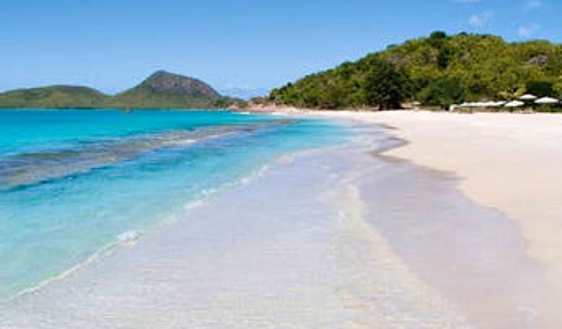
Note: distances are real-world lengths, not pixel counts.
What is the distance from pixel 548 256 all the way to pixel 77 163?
2182 centimetres

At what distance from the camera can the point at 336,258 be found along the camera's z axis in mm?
9078

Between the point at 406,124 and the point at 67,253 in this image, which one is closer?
the point at 67,253

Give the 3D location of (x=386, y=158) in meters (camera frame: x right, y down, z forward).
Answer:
(4.32, -0.20, 27.19)

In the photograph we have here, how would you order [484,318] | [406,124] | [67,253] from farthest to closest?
1. [406,124]
2. [67,253]
3. [484,318]

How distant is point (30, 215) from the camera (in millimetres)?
12918

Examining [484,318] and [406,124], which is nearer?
[484,318]

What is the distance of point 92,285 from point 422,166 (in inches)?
676

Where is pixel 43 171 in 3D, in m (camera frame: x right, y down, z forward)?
(-9.01, 0.27, 23.16)

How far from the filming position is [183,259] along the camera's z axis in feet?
29.5

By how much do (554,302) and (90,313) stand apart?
4.95m

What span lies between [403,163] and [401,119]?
57.1 meters

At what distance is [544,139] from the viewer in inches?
1415

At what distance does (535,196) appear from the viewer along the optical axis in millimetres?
14810

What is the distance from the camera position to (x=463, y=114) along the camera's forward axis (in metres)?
81.0

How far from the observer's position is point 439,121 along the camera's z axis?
6899cm

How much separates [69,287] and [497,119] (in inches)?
2332

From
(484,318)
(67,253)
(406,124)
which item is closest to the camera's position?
(484,318)

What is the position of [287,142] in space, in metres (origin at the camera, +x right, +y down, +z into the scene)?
(0.31, -1.42, 42.37)

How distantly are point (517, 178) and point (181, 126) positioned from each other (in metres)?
63.9

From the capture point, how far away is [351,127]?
6558 cm

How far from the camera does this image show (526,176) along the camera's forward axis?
1863 centimetres
